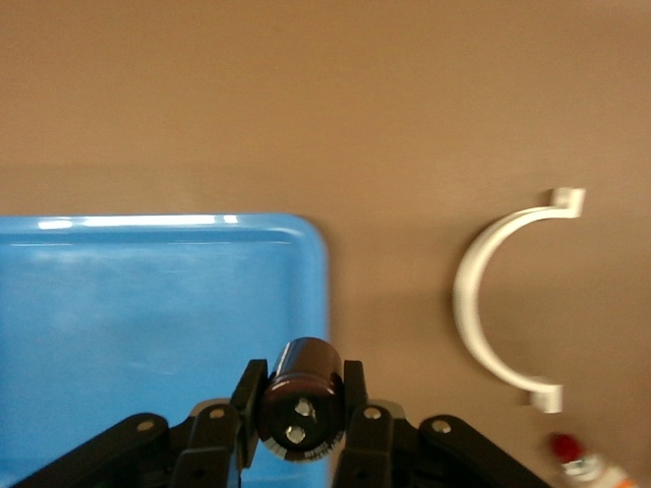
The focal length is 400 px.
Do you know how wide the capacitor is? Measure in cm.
I'd say 2.8 centimetres.
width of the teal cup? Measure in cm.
This photo doesn't show any teal cup.
